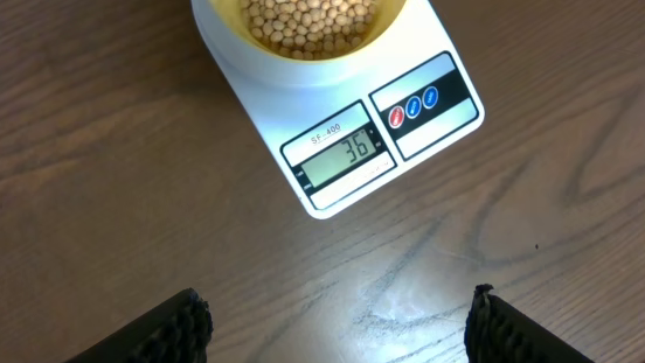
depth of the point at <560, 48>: 29.2 cm
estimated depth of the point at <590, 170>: 29.4 cm
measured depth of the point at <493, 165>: 29.2 cm
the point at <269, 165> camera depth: 28.7 cm
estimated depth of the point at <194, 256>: 28.6 cm
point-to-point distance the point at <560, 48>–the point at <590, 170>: 10.2 cm
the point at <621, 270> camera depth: 29.5 cm
